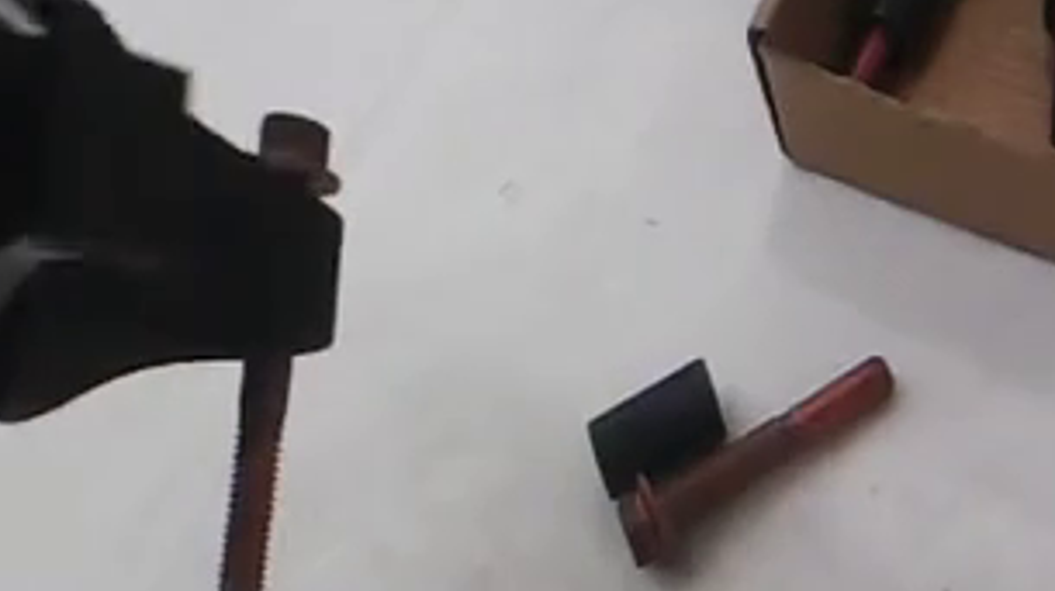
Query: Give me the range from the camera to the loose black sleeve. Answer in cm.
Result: 37.1
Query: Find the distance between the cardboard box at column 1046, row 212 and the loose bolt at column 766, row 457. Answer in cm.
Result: 7.8
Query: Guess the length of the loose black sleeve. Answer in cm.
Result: 3.1
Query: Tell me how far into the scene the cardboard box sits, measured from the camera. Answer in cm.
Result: 35.6
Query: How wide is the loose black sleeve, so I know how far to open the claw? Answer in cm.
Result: 1.9
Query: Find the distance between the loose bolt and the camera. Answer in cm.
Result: 36.9
